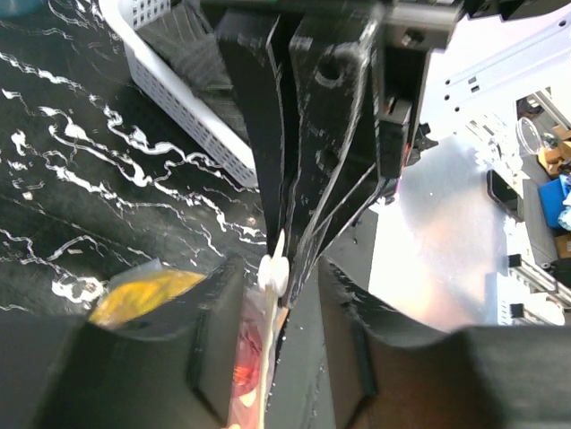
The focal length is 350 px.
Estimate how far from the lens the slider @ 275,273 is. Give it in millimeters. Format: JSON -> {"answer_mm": 142}
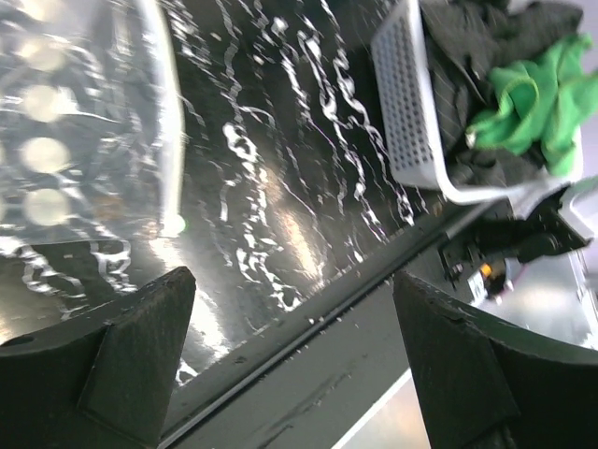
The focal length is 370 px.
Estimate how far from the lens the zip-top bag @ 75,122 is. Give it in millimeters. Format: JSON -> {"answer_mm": 298}
